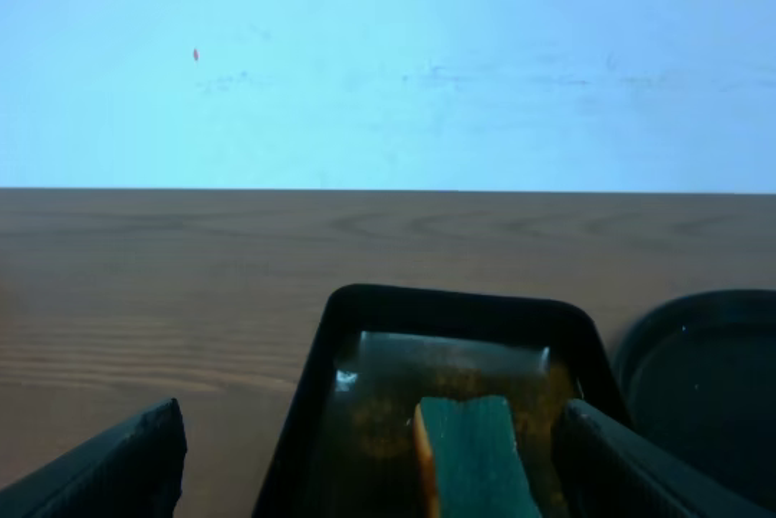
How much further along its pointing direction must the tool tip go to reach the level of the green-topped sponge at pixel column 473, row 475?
around 9.0 centimeters
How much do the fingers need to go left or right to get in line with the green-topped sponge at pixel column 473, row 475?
right 5.1 centimeters
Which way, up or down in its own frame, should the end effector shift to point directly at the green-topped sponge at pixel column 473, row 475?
down
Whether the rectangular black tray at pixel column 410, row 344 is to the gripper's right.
yes
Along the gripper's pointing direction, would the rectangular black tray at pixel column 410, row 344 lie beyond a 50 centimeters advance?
no
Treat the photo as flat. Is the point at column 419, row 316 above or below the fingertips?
above
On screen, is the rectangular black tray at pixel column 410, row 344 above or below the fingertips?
above
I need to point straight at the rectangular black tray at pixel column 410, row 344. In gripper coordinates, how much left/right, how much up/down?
right 3.0 centimeters / down 14.3 centimeters
